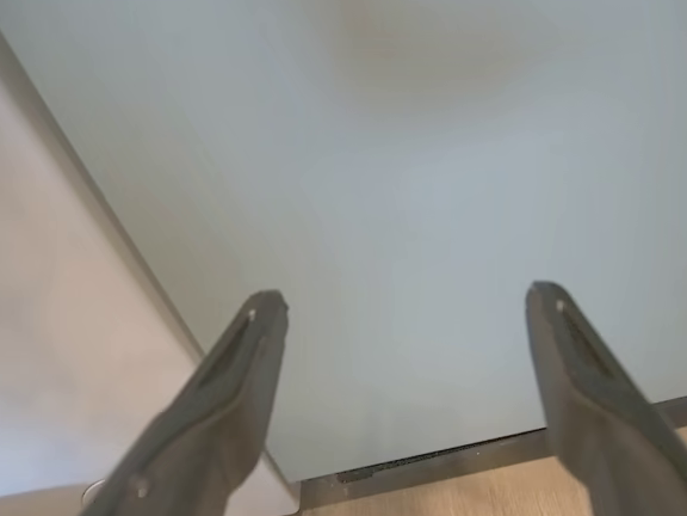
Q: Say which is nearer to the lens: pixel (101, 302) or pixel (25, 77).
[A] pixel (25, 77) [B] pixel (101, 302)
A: A
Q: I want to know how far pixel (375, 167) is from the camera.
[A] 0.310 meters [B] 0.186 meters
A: A
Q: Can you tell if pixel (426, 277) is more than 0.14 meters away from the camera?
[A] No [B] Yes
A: B
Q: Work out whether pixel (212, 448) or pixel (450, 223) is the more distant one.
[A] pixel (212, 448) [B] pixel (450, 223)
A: B
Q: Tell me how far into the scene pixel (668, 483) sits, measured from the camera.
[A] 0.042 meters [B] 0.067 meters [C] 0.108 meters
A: B
